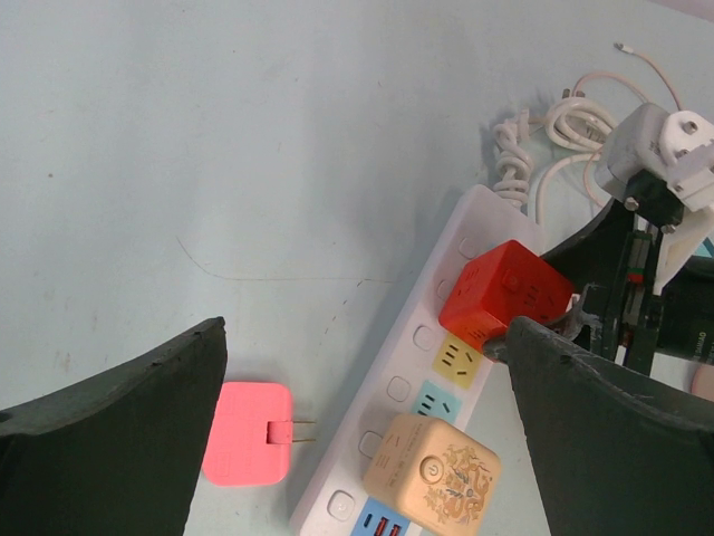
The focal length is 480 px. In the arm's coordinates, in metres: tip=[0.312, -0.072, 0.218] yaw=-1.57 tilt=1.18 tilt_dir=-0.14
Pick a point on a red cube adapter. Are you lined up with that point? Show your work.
Red cube adapter: at (510, 285)
Spot straight below the gripper: (278, 377)
Error right in the picture ≈ 0.135 m
Error up in the picture ≈ 0.054 m
Picture right, in the arm's axes = (cos(yaw), sin(yaw)) = (cos(-1.57), sin(-1.57)) = (0.001, -1.000)
Picture up, in the arm's axes = (-sin(yaw), cos(yaw)) = (1.000, 0.001)
Move = error right · picture right + error up · picture up = 0.135 · (0.001, -1.000) + 0.054 · (1.000, 0.001) = (0.054, -0.135) m
Goal = tip + move = (0.312, -0.072) + (0.054, -0.135) = (0.366, -0.207) m
Distance to move = √(0.054² + (-0.135)²) = 0.145 m
Lined up (within 0.02 m)? 0.145 ≥ 0.02, so no
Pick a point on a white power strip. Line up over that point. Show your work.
White power strip: at (407, 385)
Spot straight below the gripper: (278, 377)
Error right in the picture ≈ 0.088 m
Error up in the picture ≈ -0.007 m
Picture right, in the arm's axes = (cos(yaw), sin(yaw)) = (cos(-1.57), sin(-1.57)) = (0.001, -1.000)
Picture up, in the arm's axes = (-sin(yaw), cos(yaw)) = (1.000, 0.001)
Move = error right · picture right + error up · picture up = 0.088 · (0.001, -1.000) + (-0.007) · (1.000, 0.001) = (-0.007, -0.088) m
Goal = tip + move = (0.312, -0.072) + (-0.007, -0.088) = (0.305, -0.160) m
Distance to move = √((-0.007)² + (-0.088)²) = 0.088 m
Lined up before the move (within 0.02 m)? 0.088 ≥ 0.02, so no
